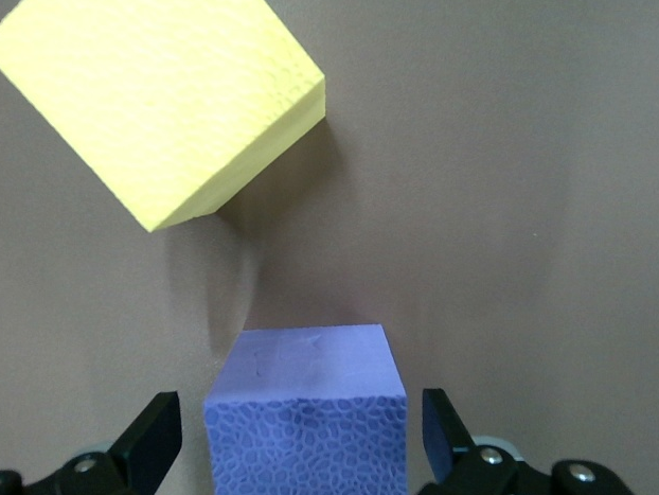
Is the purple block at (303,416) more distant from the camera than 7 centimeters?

Yes

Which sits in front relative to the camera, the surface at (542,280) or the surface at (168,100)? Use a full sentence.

Of the surface at (542,280) and the surface at (168,100), nearest the camera position is the surface at (168,100).

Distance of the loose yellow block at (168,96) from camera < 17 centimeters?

Yes

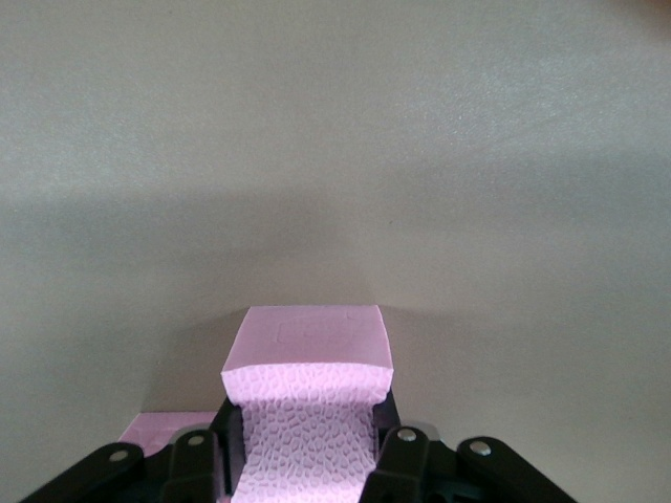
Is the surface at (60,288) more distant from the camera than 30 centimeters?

No

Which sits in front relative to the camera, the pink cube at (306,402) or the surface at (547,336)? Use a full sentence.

Of the pink cube at (306,402) and the surface at (547,336), nearest the camera position is the pink cube at (306,402).

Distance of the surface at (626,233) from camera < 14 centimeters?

No

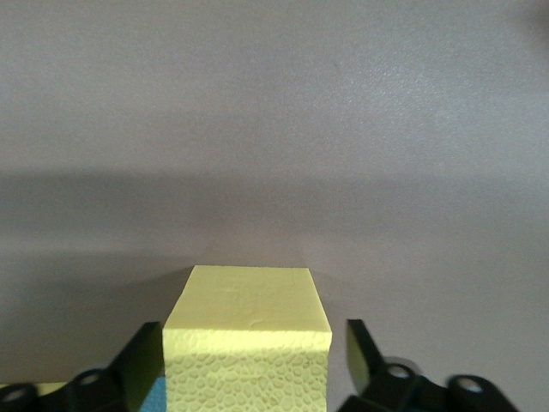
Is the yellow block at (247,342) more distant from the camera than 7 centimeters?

Yes

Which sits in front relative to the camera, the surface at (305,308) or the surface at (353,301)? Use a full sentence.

Of the surface at (305,308) and the surface at (353,301), nearest the camera position is the surface at (305,308).

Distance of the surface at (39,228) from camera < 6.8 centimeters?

No

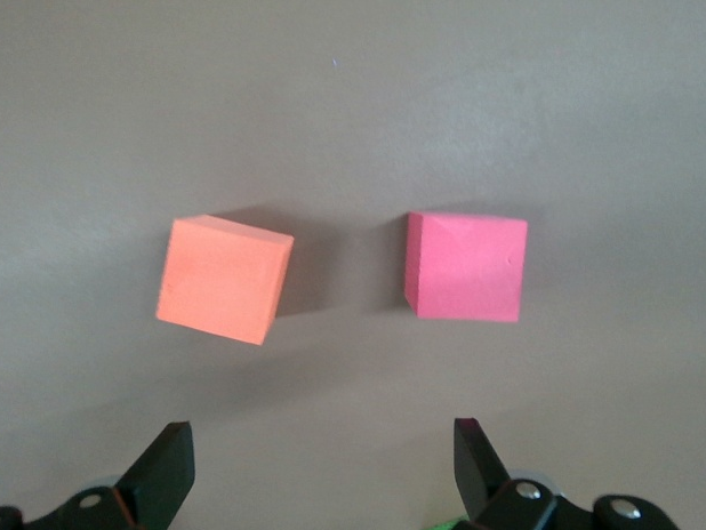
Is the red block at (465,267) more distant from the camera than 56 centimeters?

No

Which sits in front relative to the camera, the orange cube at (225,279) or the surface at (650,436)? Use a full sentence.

Of the orange cube at (225,279) and the surface at (650,436), nearest the camera position is the orange cube at (225,279).

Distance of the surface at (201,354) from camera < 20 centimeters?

No

